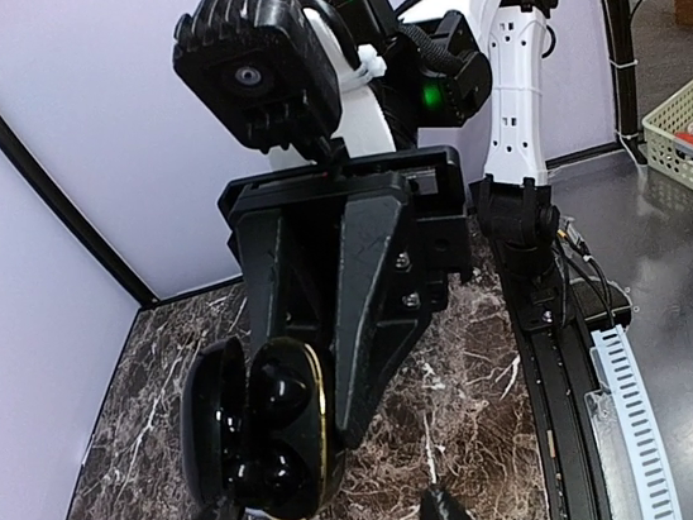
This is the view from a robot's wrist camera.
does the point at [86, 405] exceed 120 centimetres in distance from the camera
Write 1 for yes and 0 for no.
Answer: 0
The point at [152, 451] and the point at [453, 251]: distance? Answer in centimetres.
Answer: 59.9 centimetres.
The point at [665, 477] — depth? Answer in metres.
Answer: 0.297 metres.
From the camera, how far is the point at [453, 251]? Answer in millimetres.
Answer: 169 millimetres.
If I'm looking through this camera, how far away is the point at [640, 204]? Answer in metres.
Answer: 0.530 metres.
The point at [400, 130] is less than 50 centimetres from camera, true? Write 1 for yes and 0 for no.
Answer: 1
